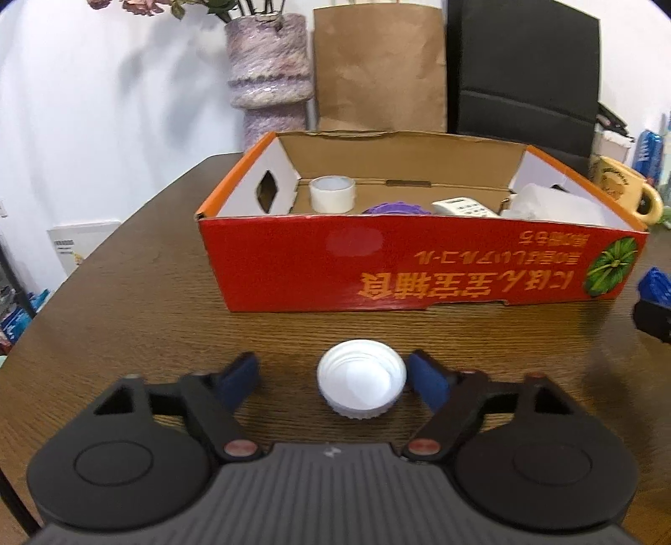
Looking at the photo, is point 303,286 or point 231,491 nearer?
point 231,491

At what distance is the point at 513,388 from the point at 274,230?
4.98 inches

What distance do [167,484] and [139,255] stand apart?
0.896 feet

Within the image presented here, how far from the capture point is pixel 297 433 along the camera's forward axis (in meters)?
0.133

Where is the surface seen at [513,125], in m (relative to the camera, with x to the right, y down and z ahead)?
(0.263, -0.226, 0.364)

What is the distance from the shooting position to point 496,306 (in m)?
0.193

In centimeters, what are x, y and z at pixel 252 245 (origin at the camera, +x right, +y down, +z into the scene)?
(-4.3, -1.8, 16.0)

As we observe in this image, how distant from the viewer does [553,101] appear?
324 mm

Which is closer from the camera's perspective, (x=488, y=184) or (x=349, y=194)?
(x=349, y=194)

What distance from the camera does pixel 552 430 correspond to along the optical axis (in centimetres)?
5.5

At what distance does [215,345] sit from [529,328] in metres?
0.200

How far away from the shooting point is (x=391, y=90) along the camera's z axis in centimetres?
39.7

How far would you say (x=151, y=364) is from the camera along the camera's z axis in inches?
6.39

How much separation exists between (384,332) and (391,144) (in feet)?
0.802

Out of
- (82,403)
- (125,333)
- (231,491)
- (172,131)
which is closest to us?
(231,491)

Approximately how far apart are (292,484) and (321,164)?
1.143 ft

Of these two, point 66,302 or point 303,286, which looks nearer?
point 303,286

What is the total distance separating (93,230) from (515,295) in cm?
97.6

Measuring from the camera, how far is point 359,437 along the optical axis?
5.12 inches

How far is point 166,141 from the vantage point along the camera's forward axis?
0.547m

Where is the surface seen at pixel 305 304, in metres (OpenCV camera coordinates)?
(-0.017, 0.015, 0.189)

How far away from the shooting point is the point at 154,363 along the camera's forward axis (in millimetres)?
163

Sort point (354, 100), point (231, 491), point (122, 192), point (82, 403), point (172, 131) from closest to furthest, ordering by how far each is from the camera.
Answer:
point (231, 491)
point (82, 403)
point (354, 100)
point (172, 131)
point (122, 192)
